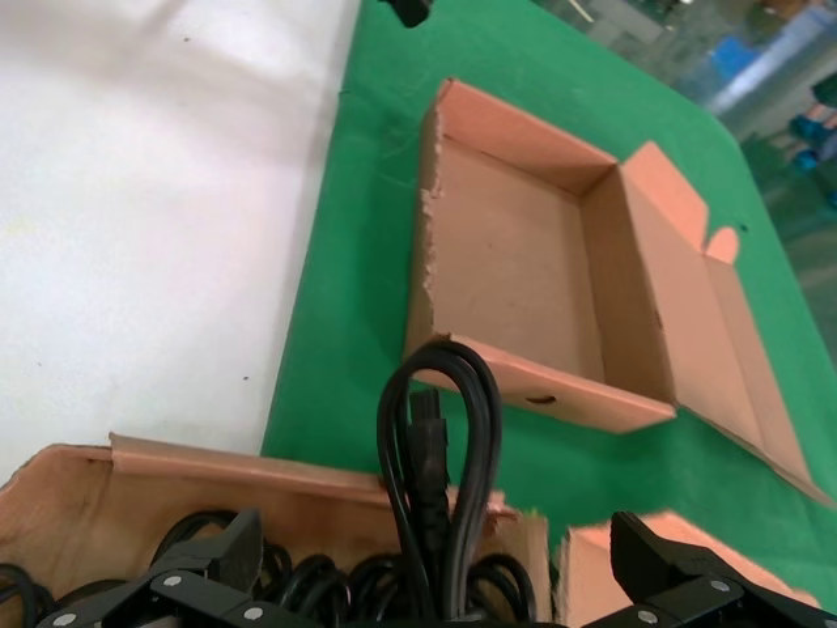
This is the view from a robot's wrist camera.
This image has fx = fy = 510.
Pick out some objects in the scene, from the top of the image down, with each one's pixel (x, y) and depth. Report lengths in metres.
1. open cardboard box: [595, 291]; 0.430 m
2. open cardboard box: [73, 517]; 0.207 m
3. black power cable: [377, 584]; 0.236 m
4. open cardboard box: [587, 590]; 0.265 m
5. black power cable: [85, 590]; 0.196 m

